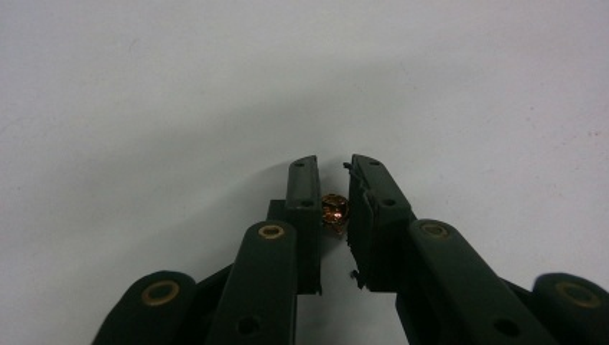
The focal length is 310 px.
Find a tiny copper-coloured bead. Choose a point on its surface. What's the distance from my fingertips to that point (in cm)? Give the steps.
Where the fingertips would meet: pixel (331, 193), depth ≈ 11.4 cm
Tiny copper-coloured bead: pixel (335, 203), depth ≈ 9.5 cm
Forward = object depth - fingertip depth = 9.5 - 11.4 = -1.9 cm
Right of the fingertips ≈ 0.0 cm
Down from the fingertips ≈ 0.2 cm
Straight-line distance = √(forward² + right² + down²) = √((-1.9)² + 0.0² + 0.2²) = 1.9 cm
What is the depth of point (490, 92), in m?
0.13
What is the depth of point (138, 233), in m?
0.12
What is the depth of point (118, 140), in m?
0.13
